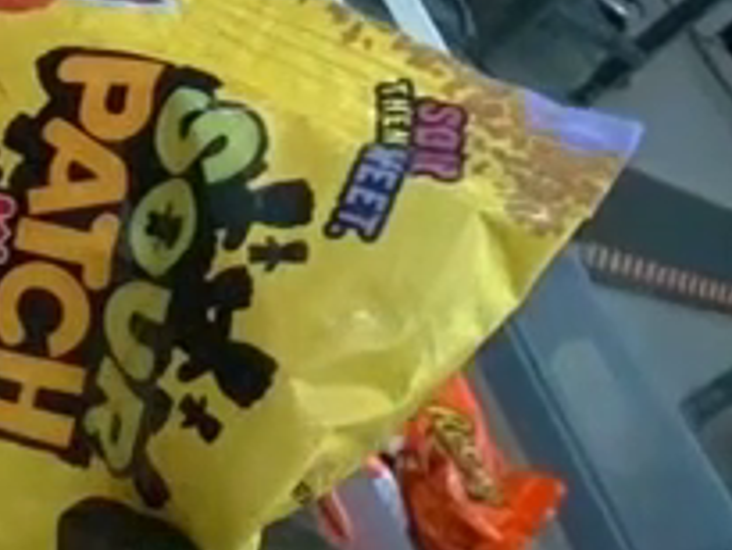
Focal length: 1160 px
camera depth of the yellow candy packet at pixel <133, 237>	10 centimeters
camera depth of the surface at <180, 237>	10 centimeters
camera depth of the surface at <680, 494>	44 centimeters
